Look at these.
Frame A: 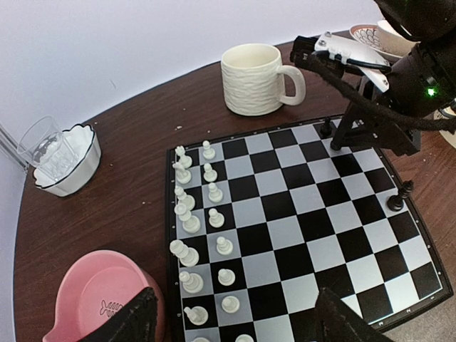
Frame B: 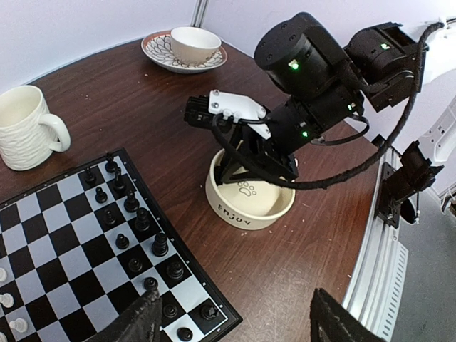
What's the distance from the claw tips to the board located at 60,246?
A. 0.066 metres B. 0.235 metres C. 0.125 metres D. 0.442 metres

B.

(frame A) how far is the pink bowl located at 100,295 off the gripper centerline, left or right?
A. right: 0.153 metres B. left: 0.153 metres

B.

